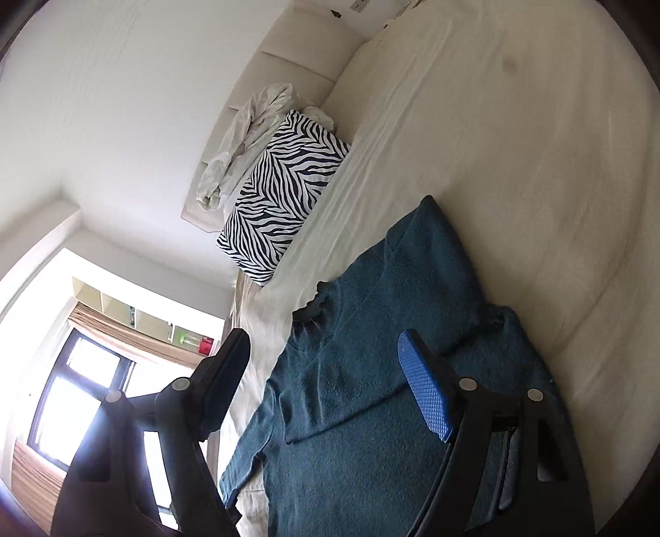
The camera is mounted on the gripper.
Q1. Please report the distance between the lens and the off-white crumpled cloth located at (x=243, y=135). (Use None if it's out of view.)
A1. 0.814 m

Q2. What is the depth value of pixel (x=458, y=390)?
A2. 0.068 m

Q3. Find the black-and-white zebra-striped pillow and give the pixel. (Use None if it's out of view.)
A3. (x=285, y=185)

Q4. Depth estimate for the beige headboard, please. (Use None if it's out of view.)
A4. 1.372 m

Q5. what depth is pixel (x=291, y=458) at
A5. 0.317 m

